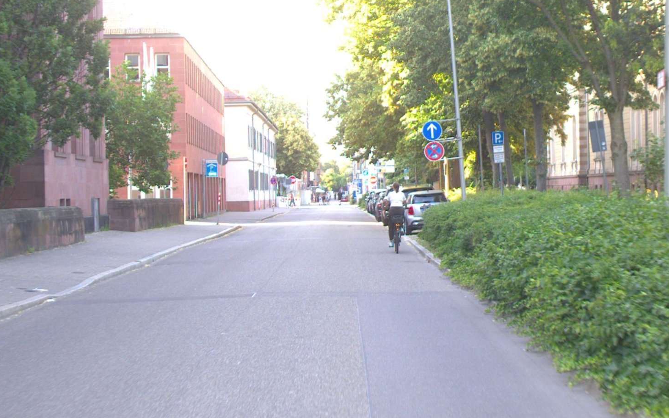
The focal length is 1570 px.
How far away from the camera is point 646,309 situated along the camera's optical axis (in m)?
11.4

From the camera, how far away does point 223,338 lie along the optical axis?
1645 centimetres

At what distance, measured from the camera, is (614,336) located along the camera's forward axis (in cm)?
1150

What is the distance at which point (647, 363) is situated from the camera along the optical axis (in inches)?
430

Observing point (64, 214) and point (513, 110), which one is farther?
point (513, 110)

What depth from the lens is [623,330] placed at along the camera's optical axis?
11458mm

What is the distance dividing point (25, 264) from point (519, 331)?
53.5 ft

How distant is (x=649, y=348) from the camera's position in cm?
1126

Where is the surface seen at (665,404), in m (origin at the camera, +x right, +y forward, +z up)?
(2.12, 10.05, -1.25)

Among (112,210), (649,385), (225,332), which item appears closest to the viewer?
(649,385)

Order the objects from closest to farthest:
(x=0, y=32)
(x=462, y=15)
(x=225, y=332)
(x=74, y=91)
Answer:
(x=225, y=332), (x=0, y=32), (x=74, y=91), (x=462, y=15)

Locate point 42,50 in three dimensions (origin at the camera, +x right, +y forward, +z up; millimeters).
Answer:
(-6810, 36766, 3672)

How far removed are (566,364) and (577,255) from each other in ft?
3.24

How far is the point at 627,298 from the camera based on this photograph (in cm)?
1184

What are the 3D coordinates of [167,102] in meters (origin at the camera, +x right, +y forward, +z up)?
(-6.42, 60.69, 4.08)

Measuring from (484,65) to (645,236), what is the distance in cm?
3611

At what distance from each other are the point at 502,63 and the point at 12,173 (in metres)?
16.6

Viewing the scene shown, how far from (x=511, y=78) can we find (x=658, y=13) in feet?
65.8

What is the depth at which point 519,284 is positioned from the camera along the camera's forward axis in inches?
659

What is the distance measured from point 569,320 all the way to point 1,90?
24.0 m

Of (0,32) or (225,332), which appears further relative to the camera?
(0,32)

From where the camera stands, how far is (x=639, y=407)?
412 inches
